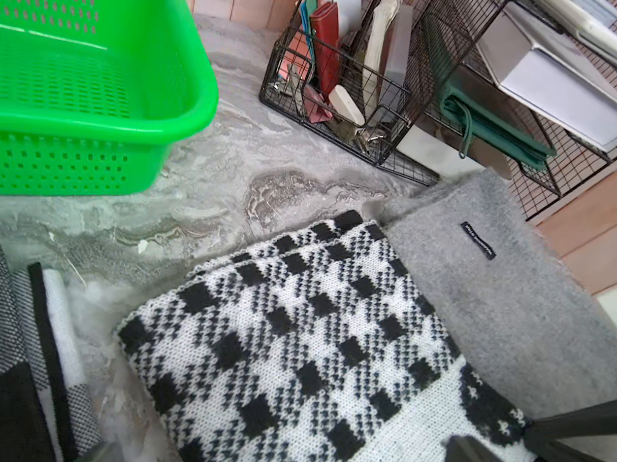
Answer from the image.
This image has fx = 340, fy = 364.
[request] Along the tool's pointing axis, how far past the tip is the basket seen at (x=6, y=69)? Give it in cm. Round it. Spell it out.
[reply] Twenty-eight centimetres
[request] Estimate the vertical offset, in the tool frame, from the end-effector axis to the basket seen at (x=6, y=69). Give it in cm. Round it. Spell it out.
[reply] Nine centimetres up
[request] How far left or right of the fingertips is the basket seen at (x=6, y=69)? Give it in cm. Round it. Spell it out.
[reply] Twenty-five centimetres left
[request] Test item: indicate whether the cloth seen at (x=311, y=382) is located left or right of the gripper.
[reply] Right
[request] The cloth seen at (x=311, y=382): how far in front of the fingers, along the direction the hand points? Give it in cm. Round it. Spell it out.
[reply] Nine centimetres
